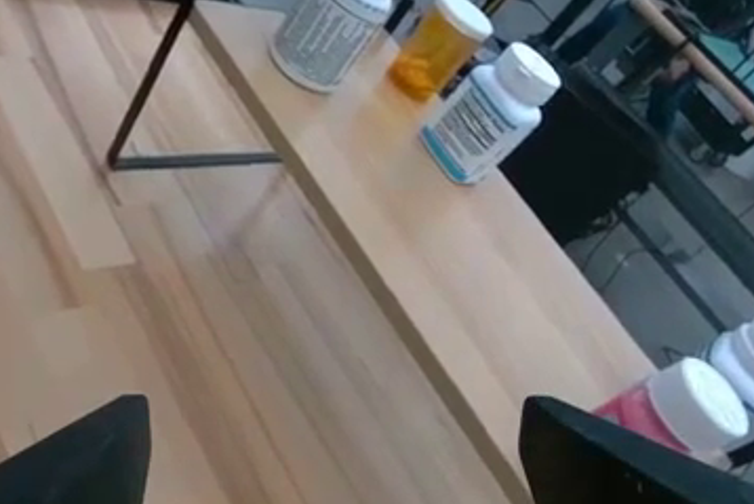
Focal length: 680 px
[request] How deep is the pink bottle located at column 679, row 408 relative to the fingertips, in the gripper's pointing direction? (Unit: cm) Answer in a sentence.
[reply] The approach depth from the fingertips to the pink bottle located at column 679, row 408 is about 15.8 cm.
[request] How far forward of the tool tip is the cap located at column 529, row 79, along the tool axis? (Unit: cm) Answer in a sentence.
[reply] Ignoring sideways offset, the cap located at column 529, row 79 is ahead of the fingertips along the tool axis by 33.1 cm.
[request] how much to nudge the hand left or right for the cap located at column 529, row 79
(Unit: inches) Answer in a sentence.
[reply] The sideways correction needed to align the end effector with the cap located at column 529, row 79 is 5.5 in to the right.
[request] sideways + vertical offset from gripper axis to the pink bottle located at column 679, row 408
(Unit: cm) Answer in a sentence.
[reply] Move the gripper 15.9 cm to the right and 8.6 cm down.
